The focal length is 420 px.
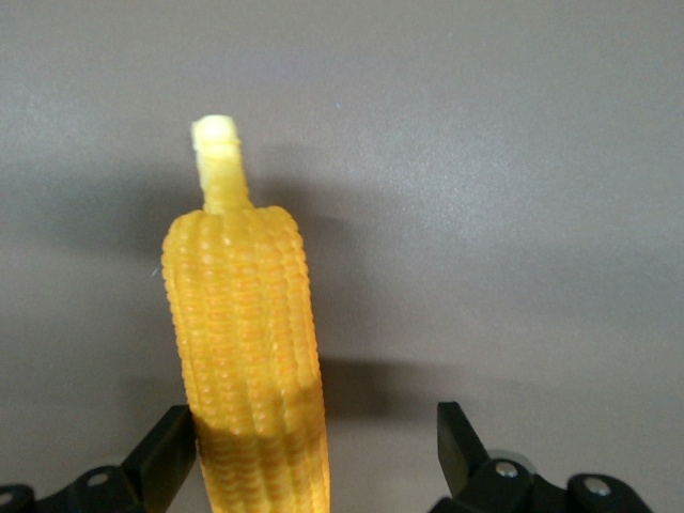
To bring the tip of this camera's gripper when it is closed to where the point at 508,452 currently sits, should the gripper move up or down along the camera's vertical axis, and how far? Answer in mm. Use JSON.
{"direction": "down", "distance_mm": 26}

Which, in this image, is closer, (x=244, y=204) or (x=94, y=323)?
(x=244, y=204)

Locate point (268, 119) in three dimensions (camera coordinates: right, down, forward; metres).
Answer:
(-0.029, -0.054, 0.159)

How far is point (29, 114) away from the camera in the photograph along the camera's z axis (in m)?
0.156

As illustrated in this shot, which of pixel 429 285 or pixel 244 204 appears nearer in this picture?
pixel 244 204

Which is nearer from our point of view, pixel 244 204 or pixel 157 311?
pixel 244 204

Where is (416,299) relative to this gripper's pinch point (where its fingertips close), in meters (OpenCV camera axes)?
(0.040, -0.043, 0.007)

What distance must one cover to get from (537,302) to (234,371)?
0.406ft

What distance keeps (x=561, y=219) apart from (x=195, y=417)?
15.8 centimetres

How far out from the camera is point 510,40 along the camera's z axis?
0.157 meters

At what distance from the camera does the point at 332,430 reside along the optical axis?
0.582 feet

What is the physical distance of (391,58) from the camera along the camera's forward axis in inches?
6.18

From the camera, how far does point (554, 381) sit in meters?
0.177

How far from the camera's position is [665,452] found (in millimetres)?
184

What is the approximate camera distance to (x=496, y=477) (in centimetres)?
10.1

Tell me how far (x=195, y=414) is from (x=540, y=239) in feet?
0.481

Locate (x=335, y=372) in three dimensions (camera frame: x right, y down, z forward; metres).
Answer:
(-0.004, 0.048, 0.174)

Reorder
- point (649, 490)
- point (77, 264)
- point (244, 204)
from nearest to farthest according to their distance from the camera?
1. point (244, 204)
2. point (77, 264)
3. point (649, 490)

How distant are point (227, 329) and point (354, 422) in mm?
81

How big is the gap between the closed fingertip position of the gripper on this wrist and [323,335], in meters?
0.029

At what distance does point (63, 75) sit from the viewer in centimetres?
15.5

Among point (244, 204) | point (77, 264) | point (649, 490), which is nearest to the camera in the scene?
point (244, 204)

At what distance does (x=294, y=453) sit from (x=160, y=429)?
0.142ft

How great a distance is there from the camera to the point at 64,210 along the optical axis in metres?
0.161

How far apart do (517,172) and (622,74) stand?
55 millimetres

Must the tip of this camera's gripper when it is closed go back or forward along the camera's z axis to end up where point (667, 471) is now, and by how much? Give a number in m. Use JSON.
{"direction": "forward", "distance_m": 0.021}

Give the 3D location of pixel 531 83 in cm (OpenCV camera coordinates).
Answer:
(7.3, -6.8, 16.0)
